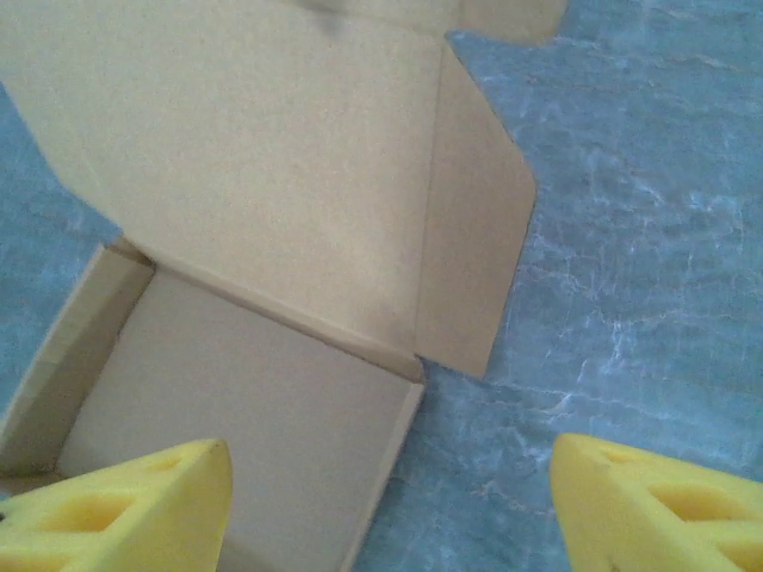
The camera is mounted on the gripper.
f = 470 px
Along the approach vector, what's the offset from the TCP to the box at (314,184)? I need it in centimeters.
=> That'd be 10.0 cm.
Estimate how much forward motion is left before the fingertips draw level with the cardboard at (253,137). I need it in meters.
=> I'd say 0.107 m.
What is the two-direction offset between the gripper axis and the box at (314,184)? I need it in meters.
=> Move the gripper 0.027 m left and 0.030 m up.
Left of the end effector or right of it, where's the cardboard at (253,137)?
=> For the cardboard at (253,137), it's left.
